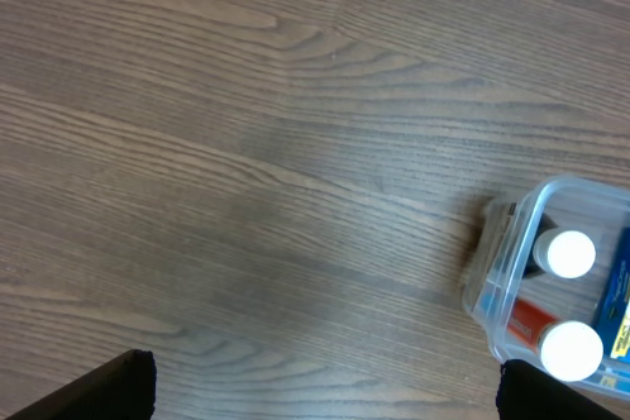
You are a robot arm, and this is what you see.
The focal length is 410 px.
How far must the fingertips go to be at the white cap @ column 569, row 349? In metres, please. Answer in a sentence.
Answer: From the fingertips, the distance to the white cap @ column 569, row 349 comes to 0.197 m.
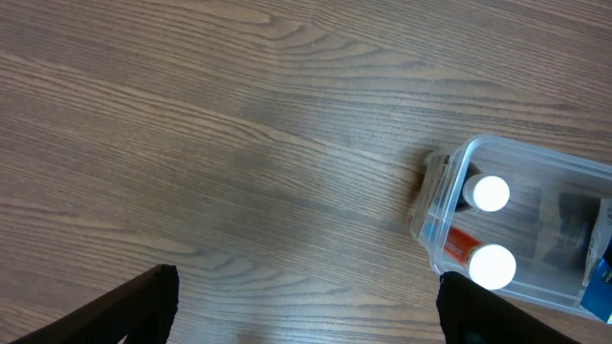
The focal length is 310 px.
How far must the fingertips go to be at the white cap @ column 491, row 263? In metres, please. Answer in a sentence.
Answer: From the fingertips, the distance to the white cap @ column 491, row 263 comes to 0.198 m.
